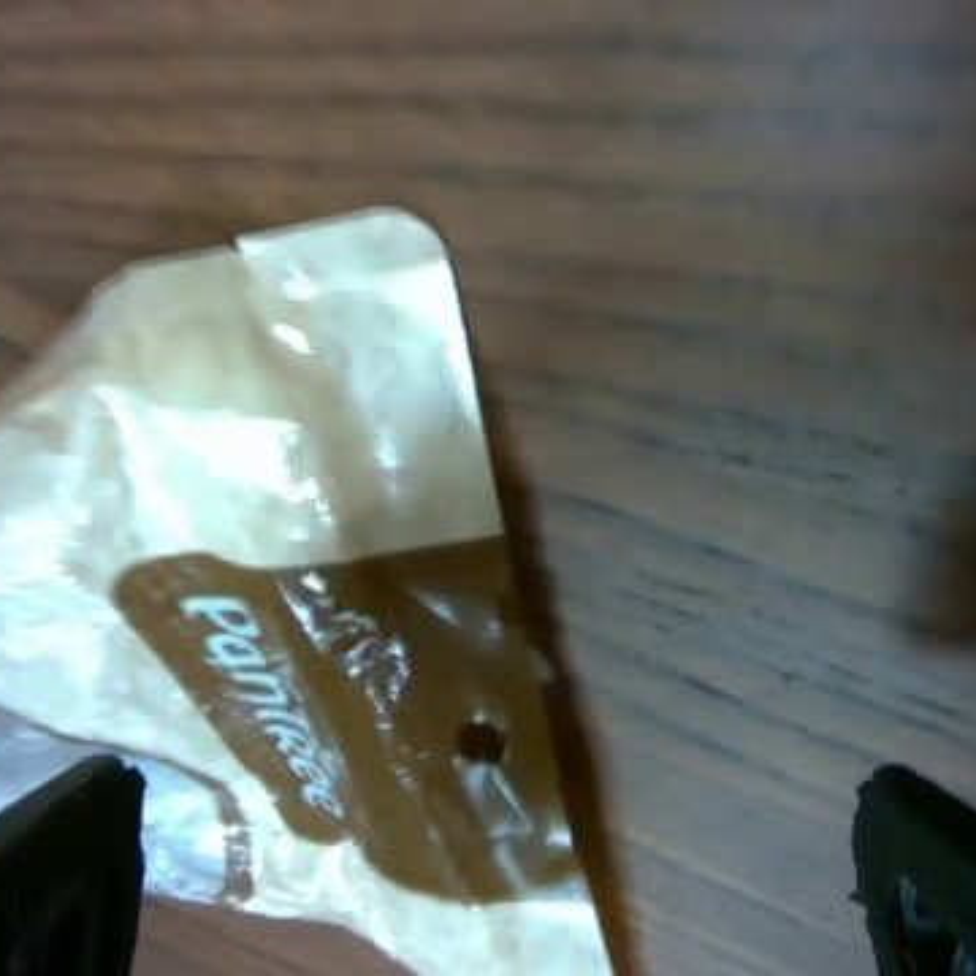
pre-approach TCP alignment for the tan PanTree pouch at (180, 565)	52 mm left, 4 mm up
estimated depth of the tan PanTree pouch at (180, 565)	134 mm
